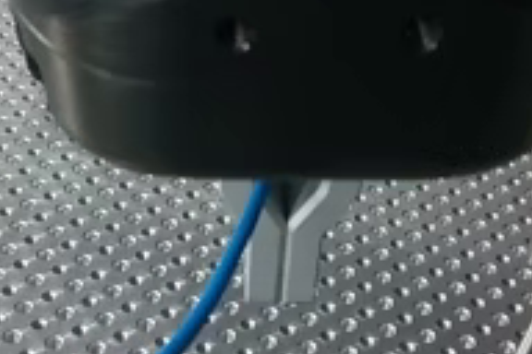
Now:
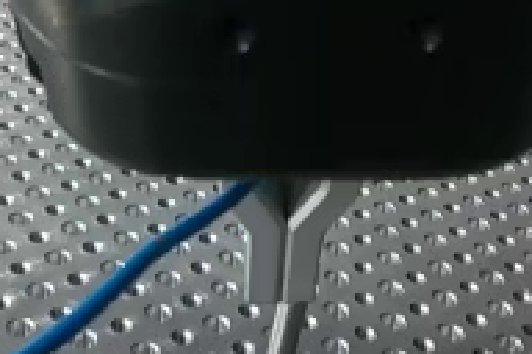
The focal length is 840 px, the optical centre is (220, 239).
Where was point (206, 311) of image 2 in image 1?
out of view
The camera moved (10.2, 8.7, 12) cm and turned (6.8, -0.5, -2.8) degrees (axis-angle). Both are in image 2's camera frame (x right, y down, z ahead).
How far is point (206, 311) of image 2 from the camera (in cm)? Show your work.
Same point in image 1: out of view, so can't triangulate
Estimated depth ≈ 28.2 cm
